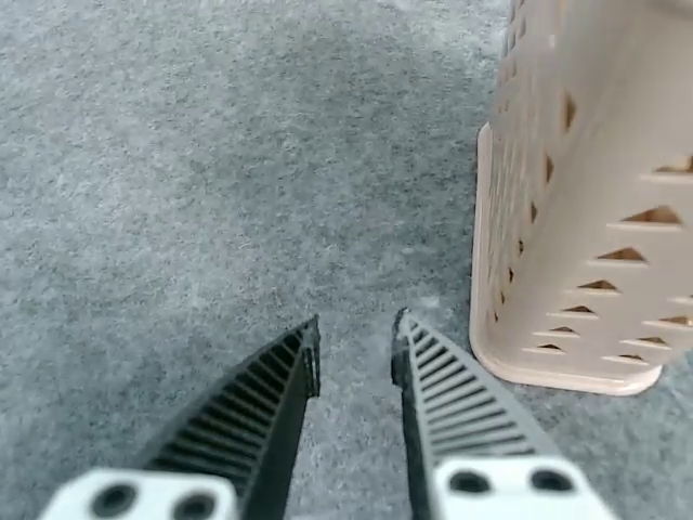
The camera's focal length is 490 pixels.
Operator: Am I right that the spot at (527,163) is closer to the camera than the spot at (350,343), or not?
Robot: Yes.
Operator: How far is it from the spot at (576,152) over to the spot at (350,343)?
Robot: ~131 mm.
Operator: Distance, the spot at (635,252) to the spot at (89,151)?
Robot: ~271 mm.
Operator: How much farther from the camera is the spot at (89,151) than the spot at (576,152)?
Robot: ~182 mm.
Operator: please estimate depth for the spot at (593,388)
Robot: ~182 mm.
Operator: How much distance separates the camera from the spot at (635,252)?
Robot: ~112 mm.
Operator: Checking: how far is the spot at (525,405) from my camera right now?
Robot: ~186 mm.
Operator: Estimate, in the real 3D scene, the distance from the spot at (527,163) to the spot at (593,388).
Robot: ~101 mm.
